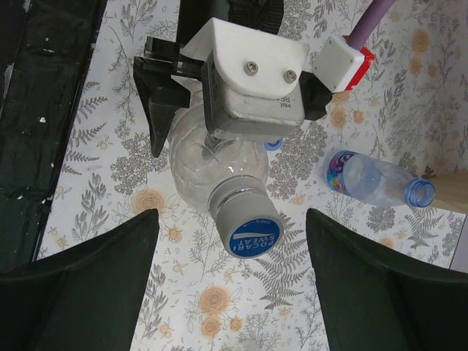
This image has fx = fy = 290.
How wide should I open the fingers to get around the small round blue plastic cap at [420, 191]?
a: 3 cm
b: 2 cm
c: 1 cm
d: 6 cm
a
the depth at the labelled bottle at [376, 182]?
a: 21 cm
b: 34 cm
b
